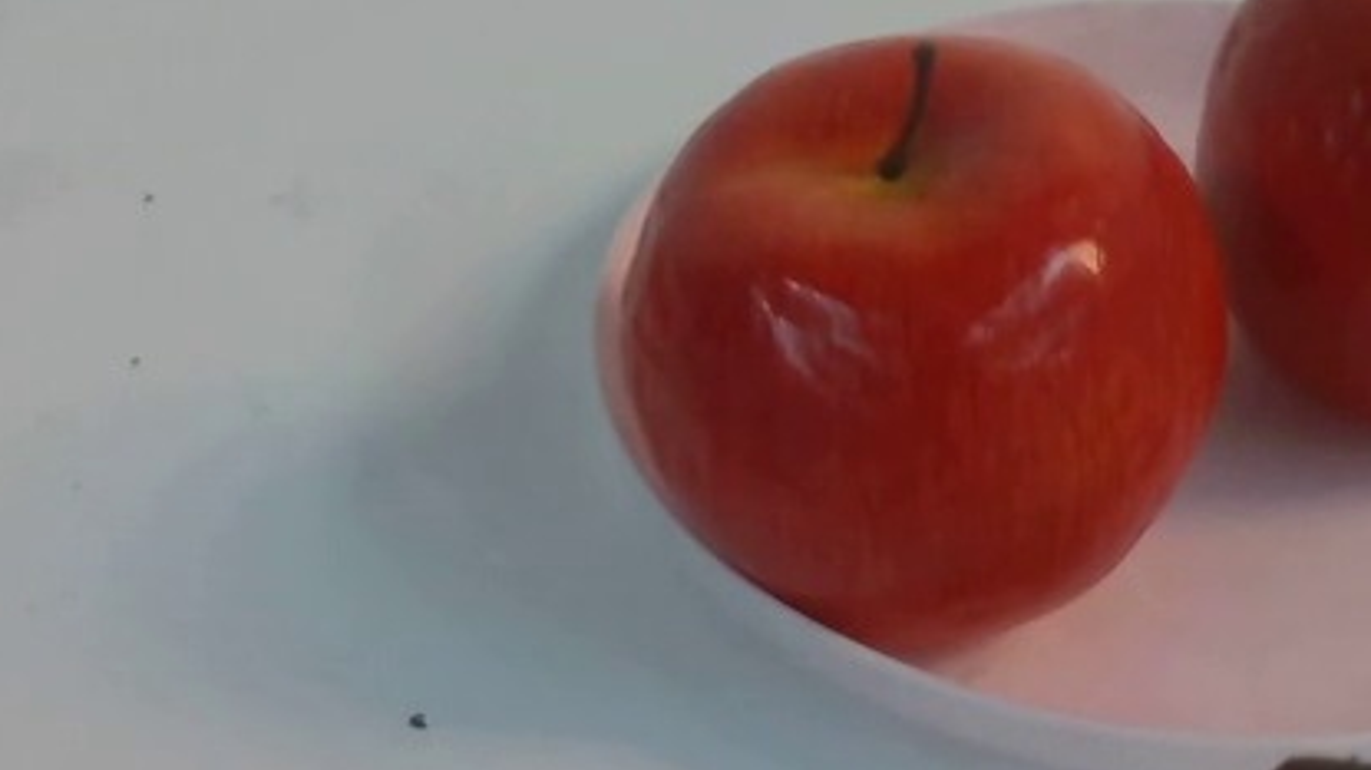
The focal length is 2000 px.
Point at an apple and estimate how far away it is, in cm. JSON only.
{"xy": [923, 308], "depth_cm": 23.7}
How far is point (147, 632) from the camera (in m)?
0.306
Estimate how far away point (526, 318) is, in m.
0.357
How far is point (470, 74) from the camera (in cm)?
41.8
